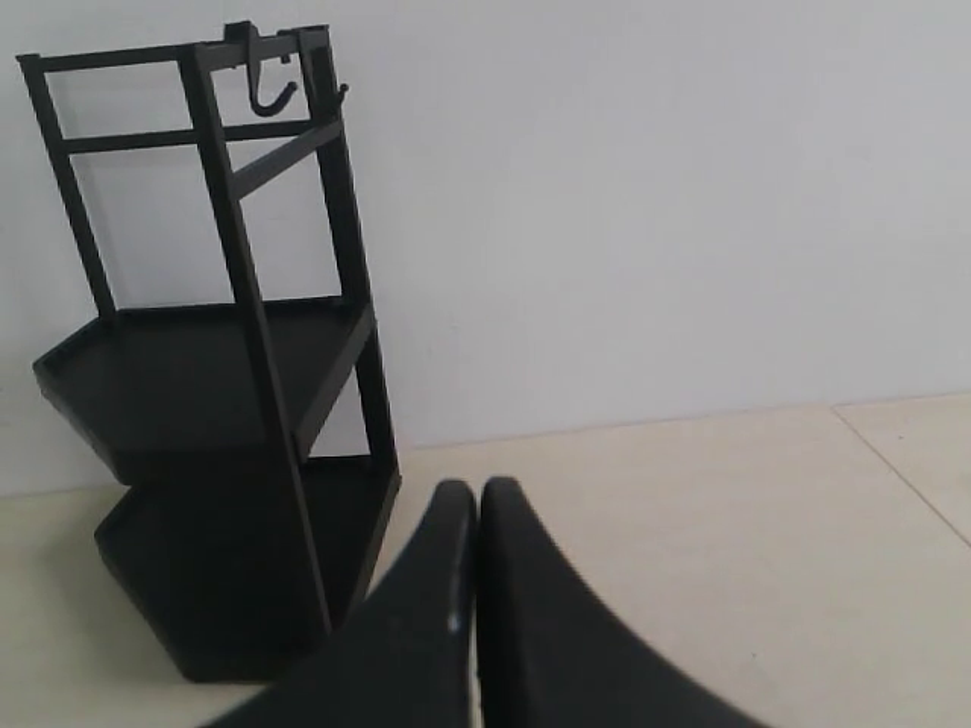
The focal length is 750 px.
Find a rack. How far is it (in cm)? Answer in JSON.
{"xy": [240, 539], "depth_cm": 60.6}
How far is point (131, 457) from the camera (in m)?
0.424
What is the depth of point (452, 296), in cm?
66.5
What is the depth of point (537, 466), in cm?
68.2
